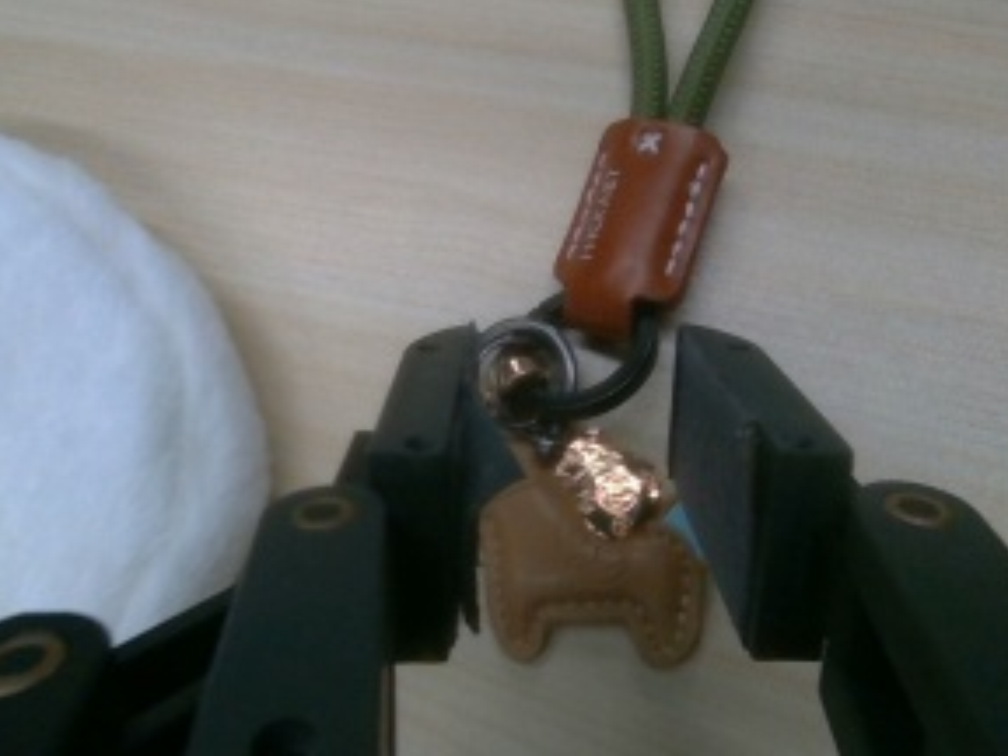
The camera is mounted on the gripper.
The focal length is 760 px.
(1) gripper aperture needed for the tan leather charm at (652, 180), in millimeters? Just the number.
Solution: 22
(2) What's the z-distance of the plush at (15, 432) from the camera, in millimeters? Just the number.
Solution: 145
(3) wondering how long the tan leather charm at (652, 180) is
Answer in millimeters. Just the number.
Solution: 40
